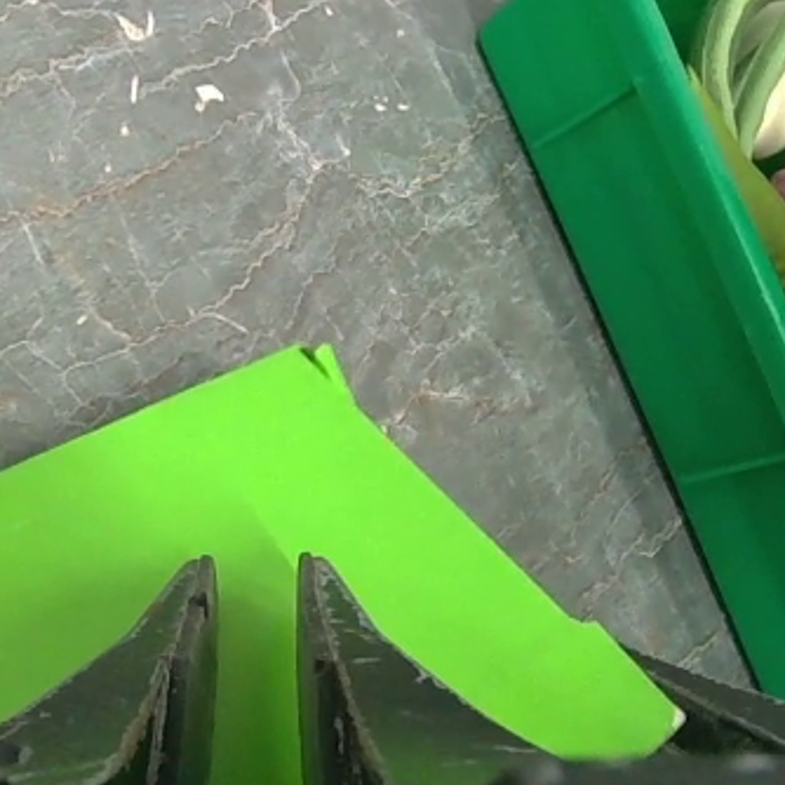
How far to go forward till I'm level with the green crate at (x=588, y=45)? Tell me briefly. -> 8.0 inches or so.
In this picture, the green crate at (x=588, y=45) is left of the gripper or right? Tell me briefly. -> right
